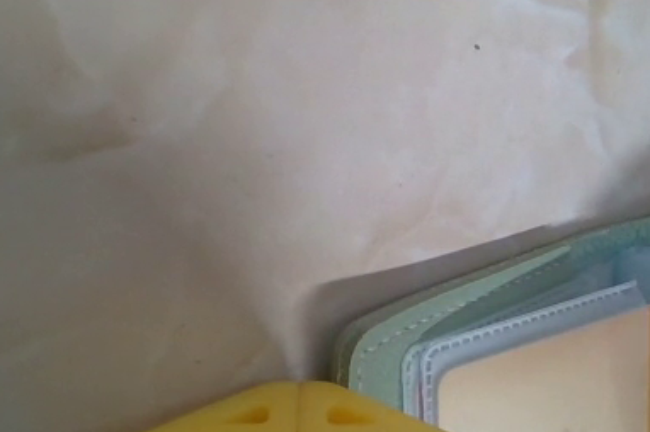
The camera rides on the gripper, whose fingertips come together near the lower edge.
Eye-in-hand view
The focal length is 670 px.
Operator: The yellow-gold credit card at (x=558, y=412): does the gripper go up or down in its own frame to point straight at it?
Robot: down
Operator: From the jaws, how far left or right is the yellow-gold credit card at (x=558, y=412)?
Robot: 5.1 cm to the right
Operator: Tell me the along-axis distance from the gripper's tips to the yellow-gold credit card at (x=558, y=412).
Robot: 2.7 cm
